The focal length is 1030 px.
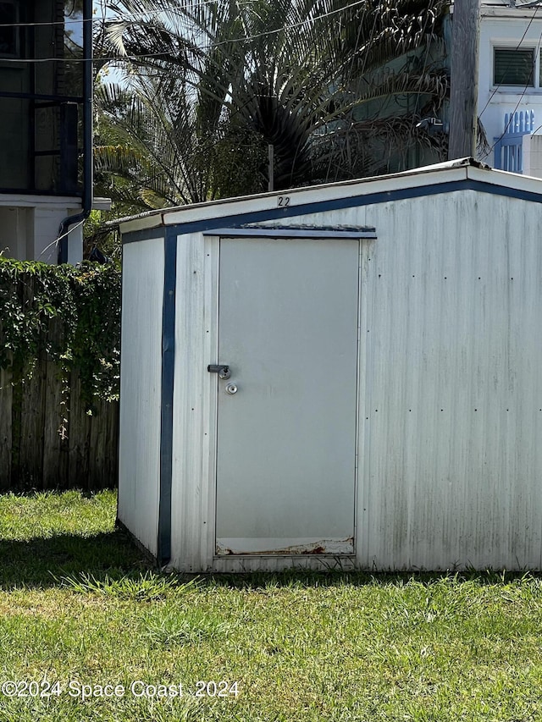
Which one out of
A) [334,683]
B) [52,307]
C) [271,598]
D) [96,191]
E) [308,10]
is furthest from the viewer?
[96,191]

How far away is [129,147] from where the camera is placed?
18.5 m

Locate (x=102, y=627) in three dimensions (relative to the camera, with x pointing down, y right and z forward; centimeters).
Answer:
(136, -86, 524)

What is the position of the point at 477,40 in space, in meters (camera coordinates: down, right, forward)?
(-2.80, 1.80, 8.95)

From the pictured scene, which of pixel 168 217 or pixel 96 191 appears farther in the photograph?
pixel 96 191

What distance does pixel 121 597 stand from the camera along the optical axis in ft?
19.0

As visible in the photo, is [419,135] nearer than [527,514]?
No

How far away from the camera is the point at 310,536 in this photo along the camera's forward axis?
647 centimetres

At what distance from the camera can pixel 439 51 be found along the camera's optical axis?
1554 centimetres

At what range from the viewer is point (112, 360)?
30.0 ft

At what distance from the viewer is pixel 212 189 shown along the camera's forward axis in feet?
55.6

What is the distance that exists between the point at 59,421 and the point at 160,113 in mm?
9015

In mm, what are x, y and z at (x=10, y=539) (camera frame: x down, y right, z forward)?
(1260, -1836, 7234)

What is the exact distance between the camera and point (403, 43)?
15.0m

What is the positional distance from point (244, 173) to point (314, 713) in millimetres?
12638

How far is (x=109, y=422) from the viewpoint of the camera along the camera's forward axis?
927 centimetres

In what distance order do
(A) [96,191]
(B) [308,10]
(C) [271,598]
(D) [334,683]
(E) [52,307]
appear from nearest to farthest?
1. (D) [334,683]
2. (C) [271,598]
3. (E) [52,307]
4. (B) [308,10]
5. (A) [96,191]

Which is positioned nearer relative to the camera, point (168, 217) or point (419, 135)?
point (168, 217)

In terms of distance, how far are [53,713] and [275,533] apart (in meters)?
2.44

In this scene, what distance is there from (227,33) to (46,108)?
3.27m

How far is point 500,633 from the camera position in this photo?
5328mm

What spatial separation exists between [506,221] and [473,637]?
276cm

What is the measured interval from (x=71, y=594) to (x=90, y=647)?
0.95 meters
